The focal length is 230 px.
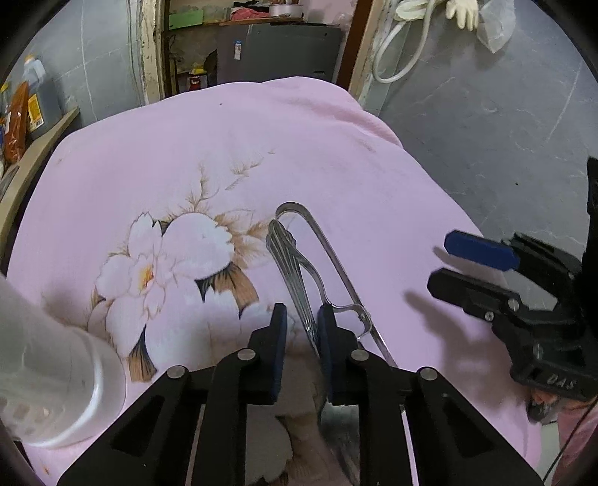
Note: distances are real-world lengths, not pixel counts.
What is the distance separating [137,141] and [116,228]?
12.3 cm

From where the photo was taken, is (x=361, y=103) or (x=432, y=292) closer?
(x=432, y=292)

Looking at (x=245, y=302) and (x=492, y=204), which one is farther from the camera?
(x=492, y=204)

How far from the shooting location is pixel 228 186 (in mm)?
165

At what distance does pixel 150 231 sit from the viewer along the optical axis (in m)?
0.13

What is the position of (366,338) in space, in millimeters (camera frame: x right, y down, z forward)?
(38, 49, 120)

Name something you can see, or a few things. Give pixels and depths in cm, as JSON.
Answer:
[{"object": "fork", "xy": [295, 283], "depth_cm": 13.3}, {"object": "metal peeler", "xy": [329, 261], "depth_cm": 14.4}]

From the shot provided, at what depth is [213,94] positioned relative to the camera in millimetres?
249

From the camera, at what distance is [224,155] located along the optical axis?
184 mm

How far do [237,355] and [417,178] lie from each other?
23.1 cm

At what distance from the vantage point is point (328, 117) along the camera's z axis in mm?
246

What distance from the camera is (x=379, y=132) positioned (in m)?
0.25

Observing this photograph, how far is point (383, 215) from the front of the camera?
0.17 metres

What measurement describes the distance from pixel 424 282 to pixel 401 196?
85 millimetres

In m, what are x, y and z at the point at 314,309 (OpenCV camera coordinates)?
(0.008, 0.032, 0.126)

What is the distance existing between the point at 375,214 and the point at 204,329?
14.5cm

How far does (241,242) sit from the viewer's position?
142 millimetres

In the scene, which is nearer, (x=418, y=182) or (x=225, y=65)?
(x=418, y=182)
